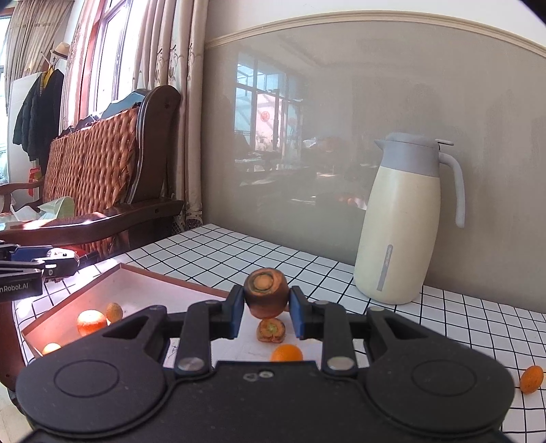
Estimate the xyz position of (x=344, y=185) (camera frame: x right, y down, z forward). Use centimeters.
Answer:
(16.2, -9.7, 51.5)

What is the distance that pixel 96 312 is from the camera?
0.848ft

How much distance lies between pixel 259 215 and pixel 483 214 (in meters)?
0.526

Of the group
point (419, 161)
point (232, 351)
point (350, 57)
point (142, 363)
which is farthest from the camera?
point (350, 57)

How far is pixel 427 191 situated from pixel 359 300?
0.205 m

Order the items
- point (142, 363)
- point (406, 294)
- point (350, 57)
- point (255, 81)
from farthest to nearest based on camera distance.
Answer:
point (255, 81) > point (350, 57) > point (406, 294) > point (142, 363)

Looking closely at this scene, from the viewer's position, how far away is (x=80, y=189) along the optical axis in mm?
807

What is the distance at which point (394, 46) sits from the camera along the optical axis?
0.367 metres

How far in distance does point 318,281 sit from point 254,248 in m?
0.178

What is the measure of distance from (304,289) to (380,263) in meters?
0.133

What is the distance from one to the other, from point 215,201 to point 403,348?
0.708 metres

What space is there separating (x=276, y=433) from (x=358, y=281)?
414 millimetres

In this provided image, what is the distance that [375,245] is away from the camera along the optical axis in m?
0.373

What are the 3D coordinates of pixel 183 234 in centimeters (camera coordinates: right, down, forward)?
(-21.3, 0.8, 62.3)

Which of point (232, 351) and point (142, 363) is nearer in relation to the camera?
point (142, 363)

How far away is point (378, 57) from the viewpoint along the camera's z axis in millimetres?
395

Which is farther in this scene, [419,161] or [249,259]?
[249,259]

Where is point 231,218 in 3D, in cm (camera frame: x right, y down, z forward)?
(-10.1, -3.6, 71.2)

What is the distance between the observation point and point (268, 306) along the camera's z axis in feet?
0.450

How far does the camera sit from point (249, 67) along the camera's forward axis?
0.561 meters

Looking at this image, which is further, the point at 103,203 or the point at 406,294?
the point at 103,203

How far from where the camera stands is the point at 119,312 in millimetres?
288

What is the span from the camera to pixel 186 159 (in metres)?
0.690
